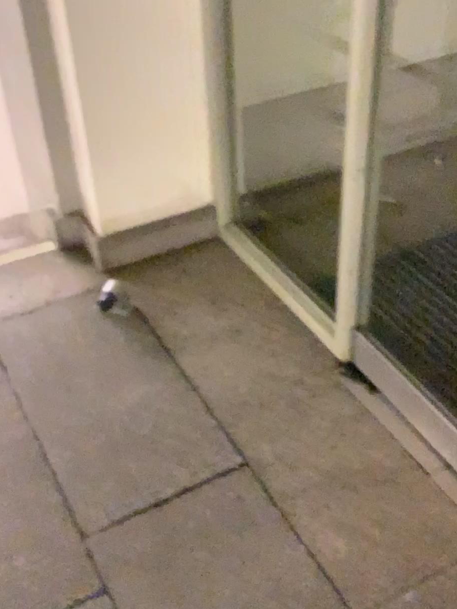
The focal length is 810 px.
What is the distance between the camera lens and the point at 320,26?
7.50ft

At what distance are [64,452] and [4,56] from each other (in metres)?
1.35

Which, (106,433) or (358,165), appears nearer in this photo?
(358,165)

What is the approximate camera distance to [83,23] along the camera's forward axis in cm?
196

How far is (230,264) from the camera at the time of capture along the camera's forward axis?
7.57ft

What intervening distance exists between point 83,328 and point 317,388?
64 centimetres

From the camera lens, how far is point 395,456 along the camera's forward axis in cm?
170

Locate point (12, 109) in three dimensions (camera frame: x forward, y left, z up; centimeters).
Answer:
(261, 69, 62)

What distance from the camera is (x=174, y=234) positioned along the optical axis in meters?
2.31

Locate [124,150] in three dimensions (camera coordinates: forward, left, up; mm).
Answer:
(2118, 270, 401)

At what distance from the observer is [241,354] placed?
6.51 ft

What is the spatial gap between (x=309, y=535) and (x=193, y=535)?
224mm

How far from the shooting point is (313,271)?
218 cm

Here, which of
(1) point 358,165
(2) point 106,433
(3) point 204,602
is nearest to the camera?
(3) point 204,602

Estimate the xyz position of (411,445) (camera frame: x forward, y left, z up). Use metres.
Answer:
(1.72, -0.39, -0.30)

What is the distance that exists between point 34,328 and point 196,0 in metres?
0.92

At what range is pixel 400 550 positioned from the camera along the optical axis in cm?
151

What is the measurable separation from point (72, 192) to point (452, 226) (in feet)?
3.70

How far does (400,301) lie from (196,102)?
29.4 inches

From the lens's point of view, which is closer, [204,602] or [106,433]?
[204,602]

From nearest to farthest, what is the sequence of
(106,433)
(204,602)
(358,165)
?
(204,602), (358,165), (106,433)

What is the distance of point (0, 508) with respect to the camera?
5.37ft
